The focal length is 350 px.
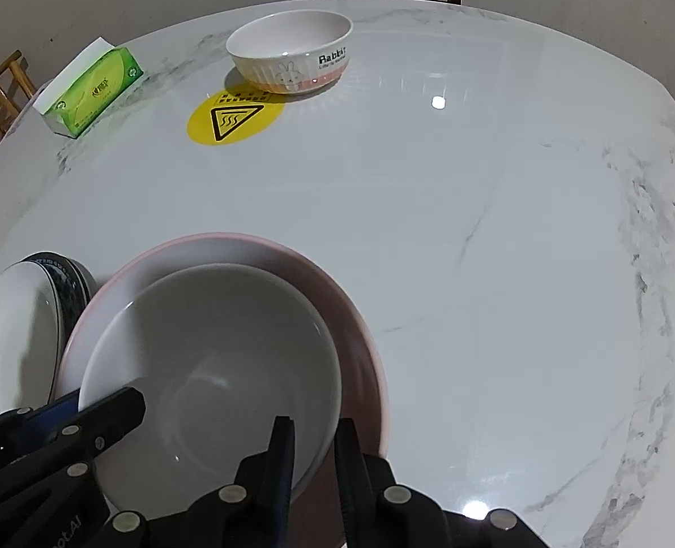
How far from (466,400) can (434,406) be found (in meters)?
0.020

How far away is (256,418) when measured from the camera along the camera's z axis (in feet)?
0.499

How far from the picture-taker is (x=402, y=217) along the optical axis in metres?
0.232

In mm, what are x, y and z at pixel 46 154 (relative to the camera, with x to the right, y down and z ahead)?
(-395, -194, 340)

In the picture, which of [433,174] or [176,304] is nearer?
[176,304]

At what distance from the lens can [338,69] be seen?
0.271 metres

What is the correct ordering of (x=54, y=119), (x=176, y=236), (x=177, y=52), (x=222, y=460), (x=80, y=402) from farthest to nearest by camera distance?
(x=177, y=52)
(x=54, y=119)
(x=176, y=236)
(x=222, y=460)
(x=80, y=402)

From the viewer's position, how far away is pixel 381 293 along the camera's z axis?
0.210 meters

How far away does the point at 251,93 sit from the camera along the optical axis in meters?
0.311

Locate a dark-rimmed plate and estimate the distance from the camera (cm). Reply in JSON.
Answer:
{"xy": [15, 328], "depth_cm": 21.4}

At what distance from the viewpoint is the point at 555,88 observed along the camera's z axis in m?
0.303

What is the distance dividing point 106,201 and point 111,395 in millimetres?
230

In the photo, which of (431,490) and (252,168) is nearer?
(431,490)

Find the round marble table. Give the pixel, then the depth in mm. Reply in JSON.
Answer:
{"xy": [542, 281], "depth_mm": 206}

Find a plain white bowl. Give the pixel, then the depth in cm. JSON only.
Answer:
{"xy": [214, 372], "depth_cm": 15.7}

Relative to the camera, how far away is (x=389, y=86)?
0.298 metres

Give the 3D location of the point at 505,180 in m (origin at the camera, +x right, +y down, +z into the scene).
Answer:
(0.130, -0.077, 0.242)

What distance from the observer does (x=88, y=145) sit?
0.322m

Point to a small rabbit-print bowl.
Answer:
(291, 50)

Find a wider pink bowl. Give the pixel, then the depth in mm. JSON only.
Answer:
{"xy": [355, 328], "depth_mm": 121}

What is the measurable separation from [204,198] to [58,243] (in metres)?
0.167

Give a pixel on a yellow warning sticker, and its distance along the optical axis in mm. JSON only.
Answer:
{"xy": [234, 118], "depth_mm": 295}

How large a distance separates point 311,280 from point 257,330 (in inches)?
1.54
